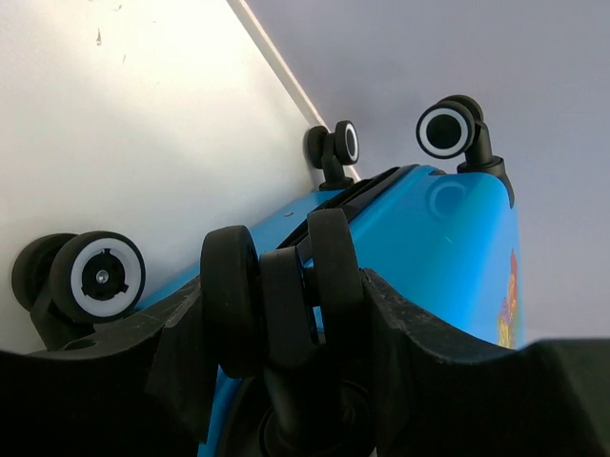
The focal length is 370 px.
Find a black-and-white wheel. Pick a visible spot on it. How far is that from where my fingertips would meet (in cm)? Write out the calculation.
Where the fingertips would meet: at (292, 274), depth ≈ 14.9 cm
Black-and-white wheel: at (98, 271), depth ≈ 20.8 cm
Forward = object depth − fingertip depth = 20.8 − 14.9 = 5.9 cm
Right of the fingertips ≈ -11.2 cm
Down from the fingertips ≈ 0.5 cm
Distance = √(forward² + right² + down²) = √(5.9² + (-11.2)² + 0.5²) = 12.7 cm
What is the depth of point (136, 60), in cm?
28.0
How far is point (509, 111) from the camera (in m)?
0.395
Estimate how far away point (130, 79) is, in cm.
27.6
